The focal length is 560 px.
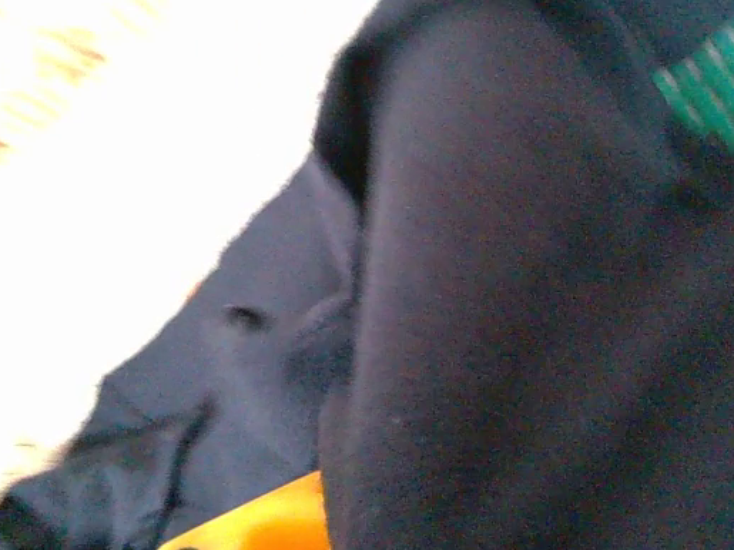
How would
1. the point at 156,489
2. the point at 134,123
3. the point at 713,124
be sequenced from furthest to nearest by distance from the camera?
1. the point at 134,123
2. the point at 156,489
3. the point at 713,124

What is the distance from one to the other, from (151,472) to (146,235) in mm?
160

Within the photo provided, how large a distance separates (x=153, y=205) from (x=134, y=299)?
6.7 centimetres

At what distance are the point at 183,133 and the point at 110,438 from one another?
0.21 m

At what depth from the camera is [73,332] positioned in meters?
0.39

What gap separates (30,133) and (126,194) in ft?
0.65

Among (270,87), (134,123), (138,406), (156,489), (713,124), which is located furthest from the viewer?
(134,123)

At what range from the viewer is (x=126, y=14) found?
0.45 meters

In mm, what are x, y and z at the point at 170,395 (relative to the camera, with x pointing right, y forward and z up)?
(-109, 311, -67)

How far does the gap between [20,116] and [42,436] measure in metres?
0.30

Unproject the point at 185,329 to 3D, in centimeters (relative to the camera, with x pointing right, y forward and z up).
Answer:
(-10.3, 31.9, -3.1)

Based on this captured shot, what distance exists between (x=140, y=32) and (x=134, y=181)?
0.15 metres

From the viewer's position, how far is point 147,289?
36.2 centimetres

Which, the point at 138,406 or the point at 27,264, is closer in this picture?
the point at 138,406

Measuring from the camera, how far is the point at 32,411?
0.39m

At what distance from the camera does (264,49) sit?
1.226 feet

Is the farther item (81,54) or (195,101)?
(81,54)

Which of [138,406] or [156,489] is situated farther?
[138,406]

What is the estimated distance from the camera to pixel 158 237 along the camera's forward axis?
14.61 inches

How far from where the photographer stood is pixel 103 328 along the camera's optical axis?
37.3 centimetres

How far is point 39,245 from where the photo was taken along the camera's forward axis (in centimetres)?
44.6

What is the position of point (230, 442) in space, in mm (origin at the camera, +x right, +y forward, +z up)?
(-67, 273, -82)

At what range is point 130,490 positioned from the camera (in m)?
0.29
